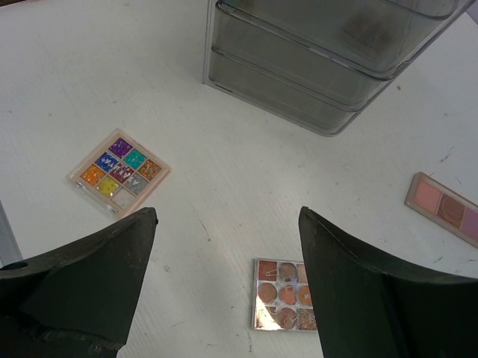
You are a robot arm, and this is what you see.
**Question:** Viewed from the camera, which direction does the pinkish square palette at [284, 294] move if it trades places with the pink flat compact at [448, 212]: right or left? Format: JSON
**Answer:** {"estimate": "right"}

**Question:** To push the pink flat compact at [448, 212] out of the shot without it ever being centred, should the camera turn left or right? Format: JSON
**Answer:** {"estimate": "left"}

**Question:** Suppose the image is rotated 180 degrees. Which of the pinkish square palette at [284, 294] or the pink flat compact at [448, 212] would end up nearer the bottom edge? Format: JSON
**Answer:** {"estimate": "the pink flat compact"}

**Question:** Pulling a blind down over this picture from the top, which disappears first: the pinkish square palette at [284, 294] or the pink flat compact at [448, 212]? Format: JSON
**Answer:** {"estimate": "the pink flat compact"}

**Question:** To grab the multicolour square palette at [119, 170] from the side while staying clear of the pinkish square palette at [284, 294], approach from its right or left side, camera's view? Format: JSON
**Answer:** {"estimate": "left"}

